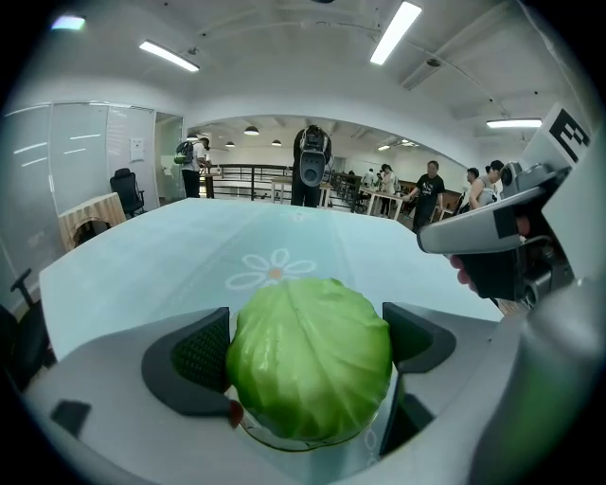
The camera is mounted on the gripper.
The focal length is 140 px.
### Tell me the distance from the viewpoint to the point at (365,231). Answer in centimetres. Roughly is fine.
48 centimetres, roughly.

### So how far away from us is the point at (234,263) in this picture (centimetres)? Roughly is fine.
I'd estimate 25 centimetres.

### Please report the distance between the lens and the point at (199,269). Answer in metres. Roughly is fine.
Roughly 0.22 metres from the viewpoint.

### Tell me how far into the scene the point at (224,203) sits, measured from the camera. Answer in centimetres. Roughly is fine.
Around 63 centimetres.

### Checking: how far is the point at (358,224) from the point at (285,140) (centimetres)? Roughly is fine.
My estimate is 511 centimetres.

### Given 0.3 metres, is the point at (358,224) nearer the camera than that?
no

